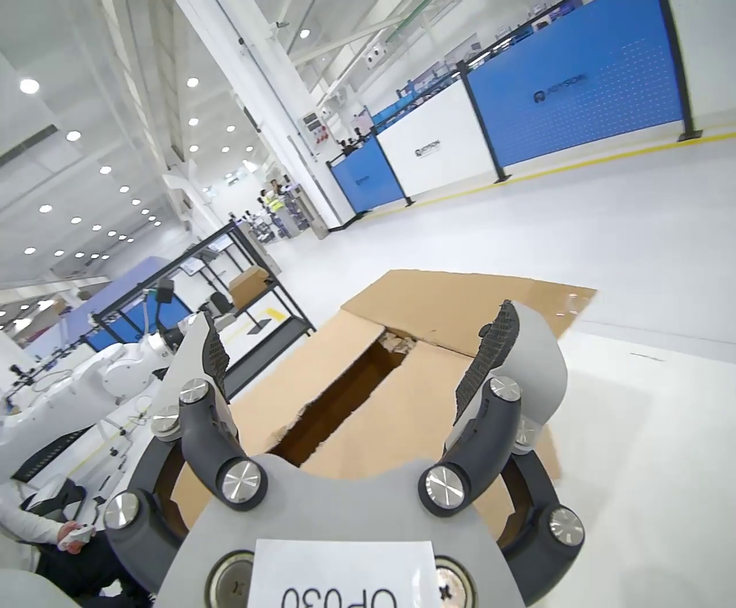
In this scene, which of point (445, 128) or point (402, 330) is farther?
point (445, 128)

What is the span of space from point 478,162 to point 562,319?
10.516ft

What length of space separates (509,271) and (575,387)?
1433 mm

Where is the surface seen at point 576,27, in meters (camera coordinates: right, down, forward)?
(1.543, -1.824, 1.619)

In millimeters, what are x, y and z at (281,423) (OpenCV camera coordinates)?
(-86, 155, 334)

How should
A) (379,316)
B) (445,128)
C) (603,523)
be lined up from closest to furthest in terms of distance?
(603,523), (379,316), (445,128)

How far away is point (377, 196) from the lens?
4.219 metres

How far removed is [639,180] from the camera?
1.493 meters

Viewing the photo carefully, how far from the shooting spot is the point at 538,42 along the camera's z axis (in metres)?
1.835

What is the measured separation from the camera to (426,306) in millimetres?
331

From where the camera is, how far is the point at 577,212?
1606 millimetres

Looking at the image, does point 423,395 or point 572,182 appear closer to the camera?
point 423,395

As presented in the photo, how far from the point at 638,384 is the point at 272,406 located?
17.24 inches

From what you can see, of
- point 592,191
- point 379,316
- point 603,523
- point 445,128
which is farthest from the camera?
point 445,128

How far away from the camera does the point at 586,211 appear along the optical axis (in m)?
1.569

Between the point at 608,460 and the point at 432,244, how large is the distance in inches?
92.18

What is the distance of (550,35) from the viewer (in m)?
1.757

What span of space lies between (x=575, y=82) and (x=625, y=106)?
1.295ft

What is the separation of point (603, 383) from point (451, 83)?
3.115m

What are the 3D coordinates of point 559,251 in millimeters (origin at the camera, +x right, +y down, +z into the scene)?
(1143, -242, 1447)

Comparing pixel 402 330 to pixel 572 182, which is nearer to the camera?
pixel 402 330

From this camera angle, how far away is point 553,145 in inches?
88.10

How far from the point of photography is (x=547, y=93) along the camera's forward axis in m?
2.022
